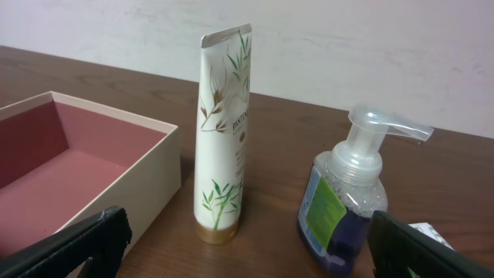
<question>Would 'it's to the right of the white tube at pixel x=221, y=132' be a correct hint for locating the soap pump bottle at pixel x=348, y=201 in this photo?
A. no
B. yes</question>
<answer>B</answer>
<question>With a gradient filter shading the upper part of the frame, which of the soap pump bottle at pixel x=348, y=201 or the white tube at pixel x=221, y=132 receives heavier shading?
A. the soap pump bottle
B. the white tube</question>
<answer>B</answer>
<question>If the image were rotated 90 degrees counterclockwise, would the white tube at pixel x=221, y=132 be above or below the soap pump bottle at pixel x=348, y=201?
A. below
B. above</question>
<answer>A</answer>
